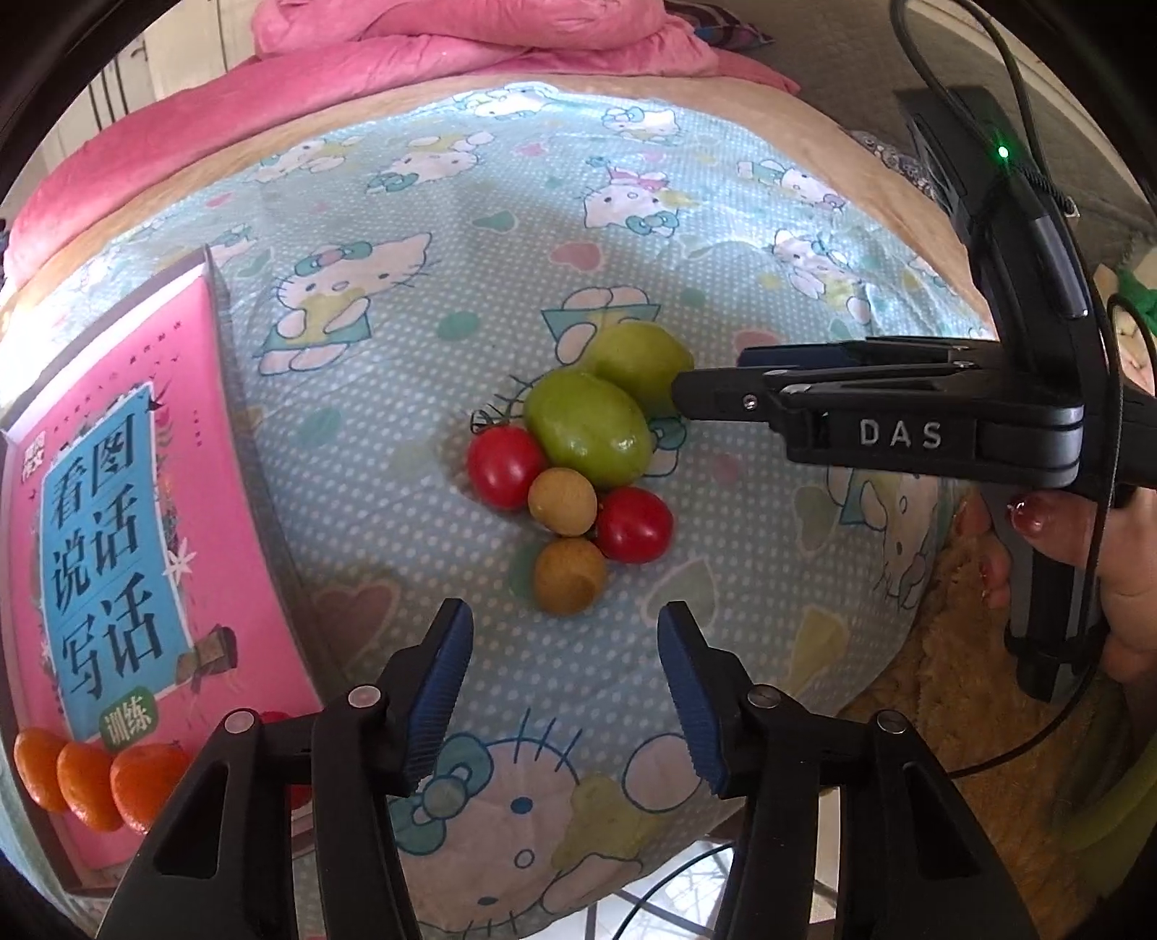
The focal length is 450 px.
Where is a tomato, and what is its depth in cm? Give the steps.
Location: (636, 523)
Opposite edges: (597, 518), (673, 533)
Apparent size = √((673 - 597)² + (533 - 518)²) = 77 px
Physical size ≈ 2.9 cm
Distance = focal length × physical size / apparent size = 450 × 2.9 / 77 = 16.9 cm
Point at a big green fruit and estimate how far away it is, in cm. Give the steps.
Location: (588, 426)
Opposite edges: (527, 395), (649, 459)
Apparent size = √((649 - 527)² + (459 - 395)²) = 138 px
Physical size ≈ 5.3 cm
Distance = focal length × physical size / apparent size = 450 × 5.3 / 138 = 17.3 cm
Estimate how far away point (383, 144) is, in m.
0.29
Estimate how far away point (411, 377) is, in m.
0.19
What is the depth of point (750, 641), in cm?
15.1
